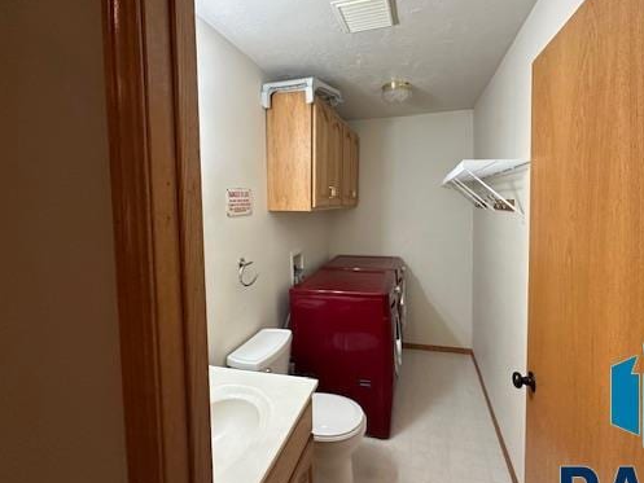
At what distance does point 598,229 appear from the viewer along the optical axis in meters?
0.69

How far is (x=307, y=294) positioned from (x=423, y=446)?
1.18m

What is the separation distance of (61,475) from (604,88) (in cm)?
125

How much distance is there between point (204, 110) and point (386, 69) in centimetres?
118

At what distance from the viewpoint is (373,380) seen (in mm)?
2088

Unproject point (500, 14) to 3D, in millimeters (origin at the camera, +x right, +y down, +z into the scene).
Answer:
(806, -1023, 1388)

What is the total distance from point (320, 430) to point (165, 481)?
4.10ft

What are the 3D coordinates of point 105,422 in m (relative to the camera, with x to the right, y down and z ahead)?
(-0.35, 0.29, 0.56)

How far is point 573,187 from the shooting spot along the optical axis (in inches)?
31.0

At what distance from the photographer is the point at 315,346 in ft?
7.03

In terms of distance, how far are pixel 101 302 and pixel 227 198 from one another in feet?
3.95

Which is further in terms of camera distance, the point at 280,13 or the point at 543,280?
the point at 280,13

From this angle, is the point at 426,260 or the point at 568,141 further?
the point at 426,260

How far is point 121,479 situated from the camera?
1.85 ft

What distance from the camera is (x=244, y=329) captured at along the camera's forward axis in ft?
6.16

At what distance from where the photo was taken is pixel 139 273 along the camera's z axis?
0.49 meters

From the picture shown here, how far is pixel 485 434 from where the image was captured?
7.16ft

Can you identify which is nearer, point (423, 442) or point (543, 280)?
point (543, 280)

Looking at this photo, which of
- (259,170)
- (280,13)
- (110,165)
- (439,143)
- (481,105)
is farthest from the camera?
(439,143)

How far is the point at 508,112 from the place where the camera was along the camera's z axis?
1741 millimetres

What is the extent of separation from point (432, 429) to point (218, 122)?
7.63ft

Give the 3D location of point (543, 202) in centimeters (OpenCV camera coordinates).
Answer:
(68, -12, 98)

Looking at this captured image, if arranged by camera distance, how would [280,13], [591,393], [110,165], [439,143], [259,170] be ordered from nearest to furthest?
[110,165]
[591,393]
[280,13]
[259,170]
[439,143]
